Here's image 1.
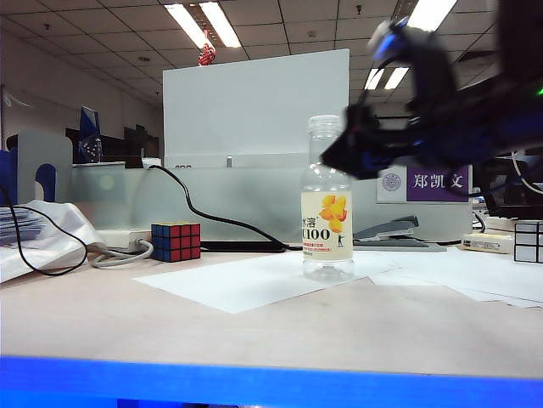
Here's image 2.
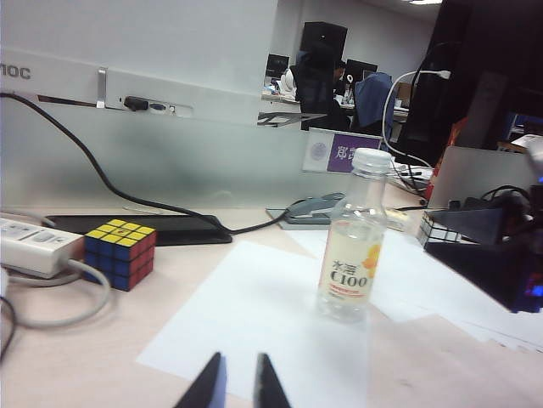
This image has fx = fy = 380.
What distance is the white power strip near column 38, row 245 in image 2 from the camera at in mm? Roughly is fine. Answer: 421 mm
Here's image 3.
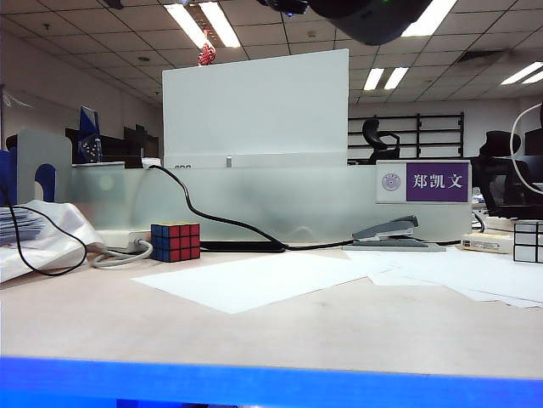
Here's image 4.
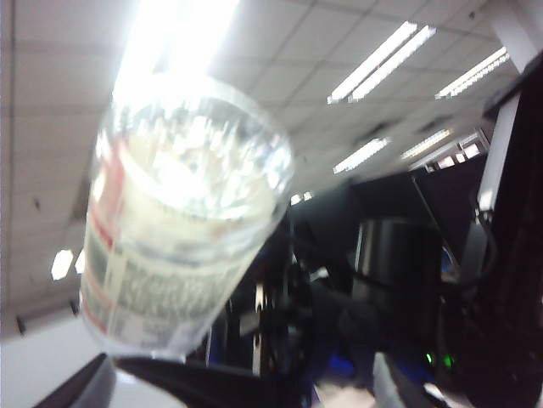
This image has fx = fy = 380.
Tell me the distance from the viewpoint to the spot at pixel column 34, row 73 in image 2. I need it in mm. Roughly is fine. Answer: 719 mm
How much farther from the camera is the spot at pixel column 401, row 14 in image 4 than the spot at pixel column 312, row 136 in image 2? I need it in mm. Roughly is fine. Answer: 1868 mm
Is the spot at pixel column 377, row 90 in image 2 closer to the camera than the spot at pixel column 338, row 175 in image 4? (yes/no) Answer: Yes
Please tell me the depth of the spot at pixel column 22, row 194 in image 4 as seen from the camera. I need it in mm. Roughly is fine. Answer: 2734 mm
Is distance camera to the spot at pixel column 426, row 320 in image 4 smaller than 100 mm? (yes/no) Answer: No
